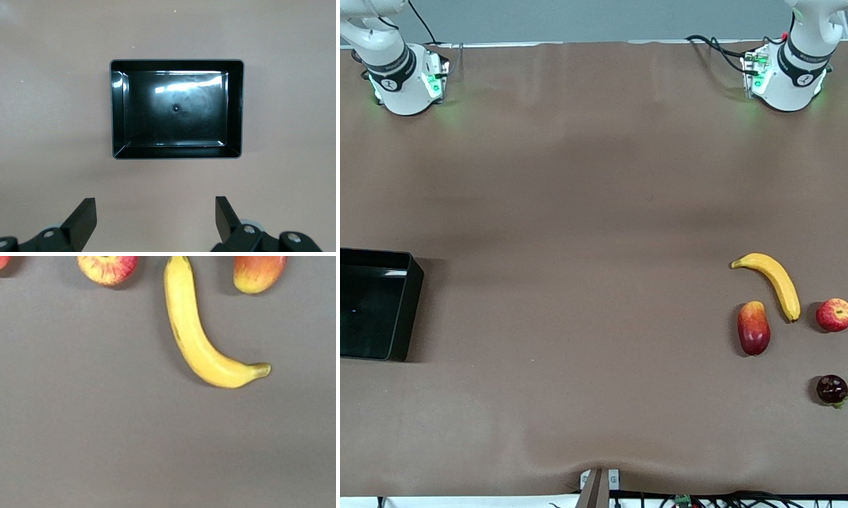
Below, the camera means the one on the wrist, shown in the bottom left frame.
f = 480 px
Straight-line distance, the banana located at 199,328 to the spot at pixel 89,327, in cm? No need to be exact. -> They're about 14 centimeters apart.
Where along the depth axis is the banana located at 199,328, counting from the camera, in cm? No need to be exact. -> It's roughly 59 centimeters from the lens.
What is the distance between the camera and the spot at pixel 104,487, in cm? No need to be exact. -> I'd estimate 65 centimeters.
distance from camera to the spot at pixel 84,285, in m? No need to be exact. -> Estimated at 0.61 meters.
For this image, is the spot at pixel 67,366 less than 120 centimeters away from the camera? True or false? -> True.
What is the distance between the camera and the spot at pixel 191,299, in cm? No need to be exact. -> Somewhere near 58 centimeters.
